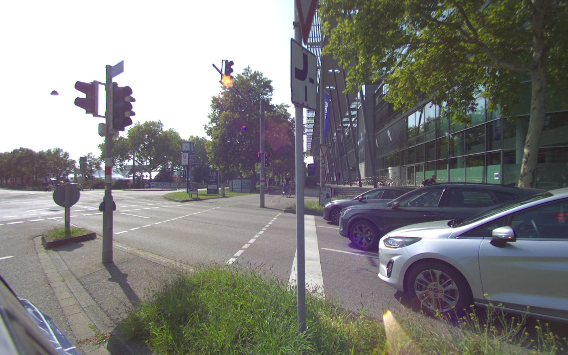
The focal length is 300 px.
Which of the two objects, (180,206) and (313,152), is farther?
(180,206)

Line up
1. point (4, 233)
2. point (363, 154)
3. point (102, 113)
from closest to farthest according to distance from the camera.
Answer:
point (102, 113) < point (4, 233) < point (363, 154)

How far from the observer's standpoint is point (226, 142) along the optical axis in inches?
1722

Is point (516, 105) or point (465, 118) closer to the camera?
point (516, 105)

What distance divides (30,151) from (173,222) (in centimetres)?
7335

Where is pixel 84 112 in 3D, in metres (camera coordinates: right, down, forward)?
(-3.40, -1.09, 5.16)

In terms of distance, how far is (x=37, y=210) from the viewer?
49.2ft

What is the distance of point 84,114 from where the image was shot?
5.17m

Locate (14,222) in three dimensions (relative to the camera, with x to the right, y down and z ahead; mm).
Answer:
(-9516, 1587, 10575)

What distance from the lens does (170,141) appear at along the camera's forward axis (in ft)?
242

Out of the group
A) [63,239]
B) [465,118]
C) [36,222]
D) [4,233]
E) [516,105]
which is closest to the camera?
[63,239]

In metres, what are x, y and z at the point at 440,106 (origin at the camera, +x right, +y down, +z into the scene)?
(7.48, -3.14, 13.71)

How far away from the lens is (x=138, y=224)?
10.6 meters

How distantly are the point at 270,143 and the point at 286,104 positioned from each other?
37.2 meters

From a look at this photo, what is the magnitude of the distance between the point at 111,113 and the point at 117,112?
136 millimetres

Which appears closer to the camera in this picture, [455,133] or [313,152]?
[313,152]

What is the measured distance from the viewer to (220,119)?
37.9 metres

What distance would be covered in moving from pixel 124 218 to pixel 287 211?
7.57 meters

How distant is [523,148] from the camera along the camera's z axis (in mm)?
17794

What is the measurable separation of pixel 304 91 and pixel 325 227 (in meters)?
9.16

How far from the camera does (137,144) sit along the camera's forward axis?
73406 mm

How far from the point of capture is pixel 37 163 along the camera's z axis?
63.7 m

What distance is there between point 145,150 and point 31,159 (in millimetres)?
22493
